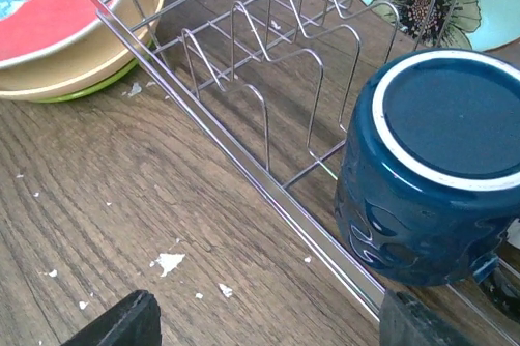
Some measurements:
Operator: To set a cup down as far from the plate at x=10, y=6 as possible, which side of the image should it go on, right or left?
Robot: right
Operator: Is it false that the dark blue mug at x=457, y=153 sits left of the photo's centre?
Robot: yes
